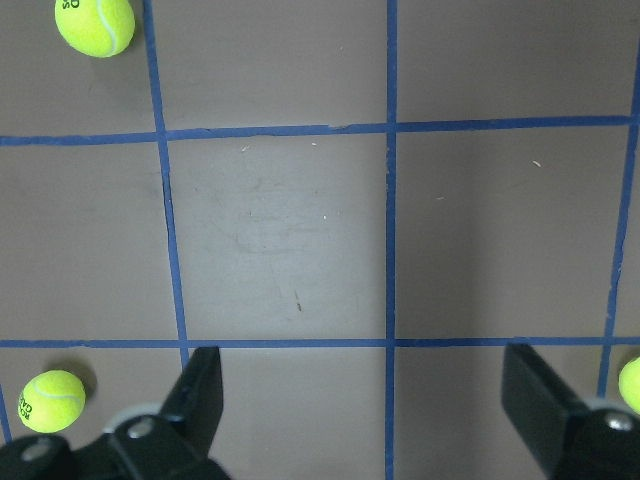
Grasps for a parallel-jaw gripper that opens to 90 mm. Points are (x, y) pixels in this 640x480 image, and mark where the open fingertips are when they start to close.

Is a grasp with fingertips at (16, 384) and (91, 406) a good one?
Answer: Yes

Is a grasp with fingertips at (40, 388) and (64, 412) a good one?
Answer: No

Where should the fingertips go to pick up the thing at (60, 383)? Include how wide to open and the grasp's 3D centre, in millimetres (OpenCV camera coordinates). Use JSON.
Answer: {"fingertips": [[19, 387], [88, 411]], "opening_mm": 82, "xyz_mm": [-312, 183, 529]}

